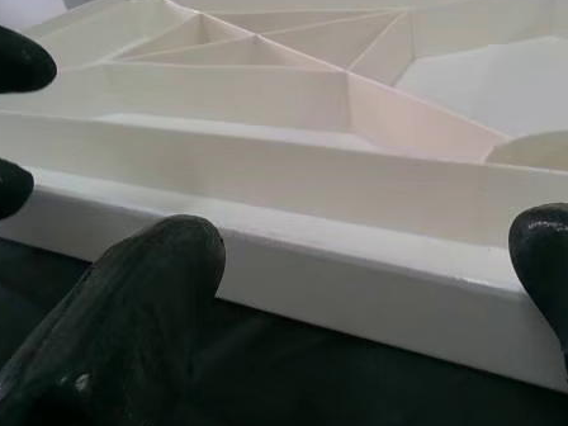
Does the gap between the lens and the surface at column 330, row 274 exceed 30 centimeters? (yes/no)
no

Does the gap between the lens and the surface at column 131, row 265 exceed 9 centimeters? (yes/no)
no

Does the gap between the lens and the surface at column 167, row 309 exceed 4.1 centimeters? (yes/no)
yes

Does the gap between the lens and the surface at column 534, row 389 exceed 27 centimeters? (yes/no)
no

Does the gap between the lens and the surface at column 388, row 361 exceed 20 centimeters? (yes/no)
no

Does the gap between the lens and the surface at column 290, row 356 exceed 9 centimeters? (yes/no)
yes

Distance of the surface at column 520, row 358 from the lens? (in cm)
10.6 centimeters

